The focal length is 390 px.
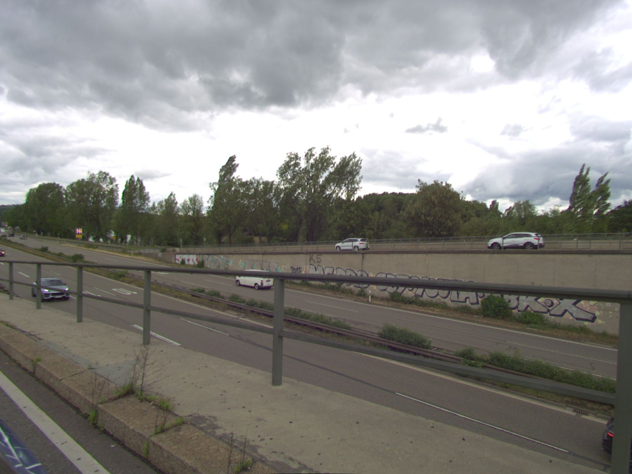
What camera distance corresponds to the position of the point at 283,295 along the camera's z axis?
41.1 m

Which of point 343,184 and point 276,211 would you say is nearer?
point 343,184

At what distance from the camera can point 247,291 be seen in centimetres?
4307

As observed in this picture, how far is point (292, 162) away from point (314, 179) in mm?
6413

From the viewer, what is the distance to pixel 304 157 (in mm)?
66448

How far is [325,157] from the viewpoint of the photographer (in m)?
62.2

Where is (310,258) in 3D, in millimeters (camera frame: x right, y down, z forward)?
(-644, 2414, 45561)

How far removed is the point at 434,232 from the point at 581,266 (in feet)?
57.6

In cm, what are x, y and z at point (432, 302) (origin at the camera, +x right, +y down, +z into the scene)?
(1046, 571, 3550)

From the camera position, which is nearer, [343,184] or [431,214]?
[431,214]

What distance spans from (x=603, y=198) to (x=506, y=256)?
1754 cm

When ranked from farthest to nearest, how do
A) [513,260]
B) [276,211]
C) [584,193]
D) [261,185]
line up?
[276,211]
[261,185]
[584,193]
[513,260]

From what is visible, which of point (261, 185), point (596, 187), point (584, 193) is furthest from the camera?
point (261, 185)

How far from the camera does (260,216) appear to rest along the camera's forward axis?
62507mm

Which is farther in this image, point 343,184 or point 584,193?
point 343,184

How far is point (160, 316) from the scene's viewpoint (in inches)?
1147

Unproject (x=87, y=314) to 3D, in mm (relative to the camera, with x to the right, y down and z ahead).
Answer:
(-16780, 5496, 28815)

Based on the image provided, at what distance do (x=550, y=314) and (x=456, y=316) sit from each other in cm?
670

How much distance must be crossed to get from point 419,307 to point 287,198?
112ft

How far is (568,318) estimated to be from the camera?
94.3 feet

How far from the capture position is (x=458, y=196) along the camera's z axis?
4565cm

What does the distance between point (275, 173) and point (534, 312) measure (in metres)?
47.0

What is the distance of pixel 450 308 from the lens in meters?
34.2
